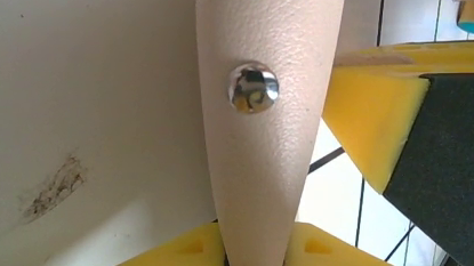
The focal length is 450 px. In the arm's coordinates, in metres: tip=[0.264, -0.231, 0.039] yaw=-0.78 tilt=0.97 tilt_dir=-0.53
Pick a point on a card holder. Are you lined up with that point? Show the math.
Card holder: at (267, 137)
Where the gripper would land if lowered straight down: (151, 203)
Offset right in the picture ≈ -0.018 m (measured in the arm's xy plane; from this camera angle, the point appears right of the landing spot)
Offset up in the picture ≈ 0.034 m
Picture right, in the arm's axes = (cos(yaw), sin(yaw)) = (cos(-0.78), sin(-0.78)) = (0.711, -0.703)
Picture up, in the arm's axes = (-sin(yaw), cos(yaw)) = (0.703, 0.711)
Move = offset right · picture right + offset up · picture up = -0.018 · (0.711, -0.703) + 0.034 · (0.703, 0.711) = (0.011, 0.037) m
Goal = tip + move = (0.264, -0.231) + (0.011, 0.037) = (0.275, -0.194) m
Distance to move = √(0.011² + 0.037²) = 0.039 m
Lined up (within 0.02 m)? 0.039 ≥ 0.02, so no
